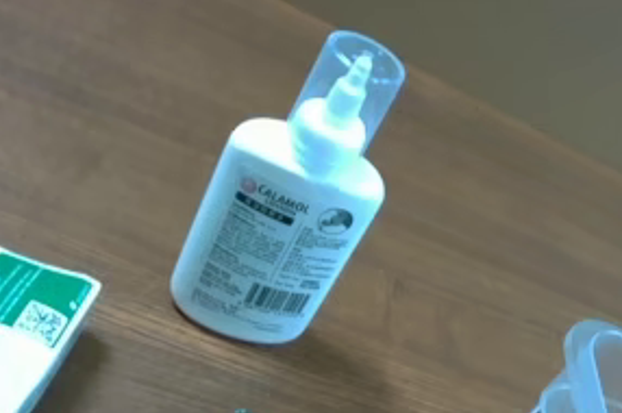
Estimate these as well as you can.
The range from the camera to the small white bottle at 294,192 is 25.8 cm.
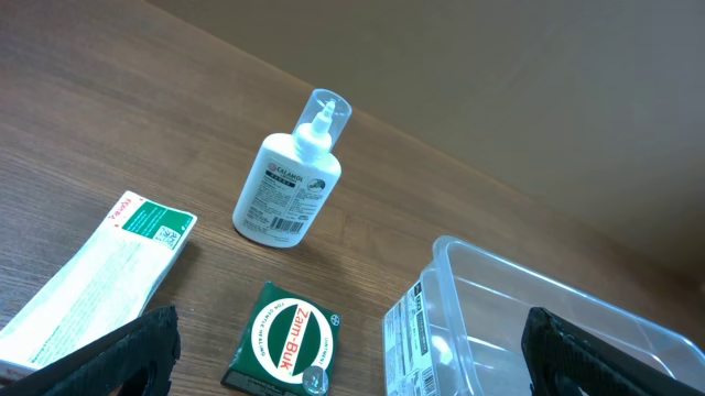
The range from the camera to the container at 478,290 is 29.5 cm.
